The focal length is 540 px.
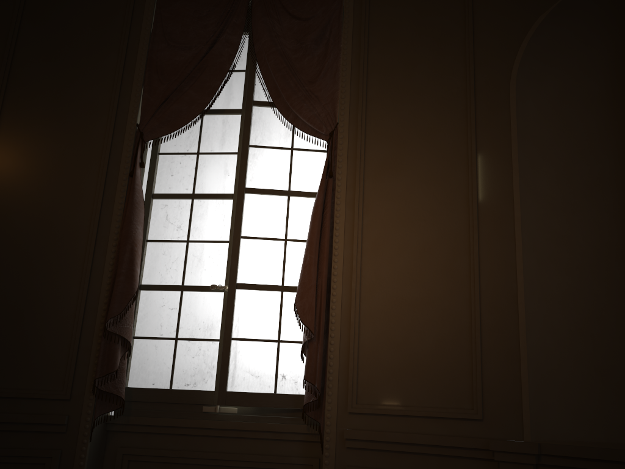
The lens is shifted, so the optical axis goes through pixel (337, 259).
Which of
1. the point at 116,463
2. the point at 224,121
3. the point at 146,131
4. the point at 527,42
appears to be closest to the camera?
the point at 527,42

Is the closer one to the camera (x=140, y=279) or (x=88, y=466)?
(x=88, y=466)

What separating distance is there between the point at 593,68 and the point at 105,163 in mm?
2919

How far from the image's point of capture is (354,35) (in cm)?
346

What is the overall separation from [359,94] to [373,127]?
0.24m

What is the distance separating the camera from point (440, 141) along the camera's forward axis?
3.03 meters

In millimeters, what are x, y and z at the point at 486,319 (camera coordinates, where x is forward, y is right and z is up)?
(2665, 732, -296)

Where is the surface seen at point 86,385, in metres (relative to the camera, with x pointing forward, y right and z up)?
(3.05, -1.41, -0.71)

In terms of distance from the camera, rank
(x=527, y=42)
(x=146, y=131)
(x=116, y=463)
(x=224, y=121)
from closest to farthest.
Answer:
(x=527, y=42), (x=116, y=463), (x=146, y=131), (x=224, y=121)

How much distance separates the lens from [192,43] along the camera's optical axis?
3606 millimetres

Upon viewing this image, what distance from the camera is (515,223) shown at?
8.84 feet

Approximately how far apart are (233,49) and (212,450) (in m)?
2.57

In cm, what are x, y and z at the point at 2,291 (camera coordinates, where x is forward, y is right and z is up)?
(309, -191, -18)

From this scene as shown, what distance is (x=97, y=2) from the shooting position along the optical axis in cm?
364

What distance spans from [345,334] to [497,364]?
819 millimetres

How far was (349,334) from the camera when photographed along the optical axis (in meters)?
2.96

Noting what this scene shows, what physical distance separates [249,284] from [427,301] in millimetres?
1105

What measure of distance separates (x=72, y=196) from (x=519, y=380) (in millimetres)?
2750

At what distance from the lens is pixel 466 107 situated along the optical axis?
300 centimetres

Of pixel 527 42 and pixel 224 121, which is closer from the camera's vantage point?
pixel 527 42

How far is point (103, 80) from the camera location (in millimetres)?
3513

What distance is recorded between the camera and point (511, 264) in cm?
266

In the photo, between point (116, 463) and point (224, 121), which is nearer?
point (116, 463)
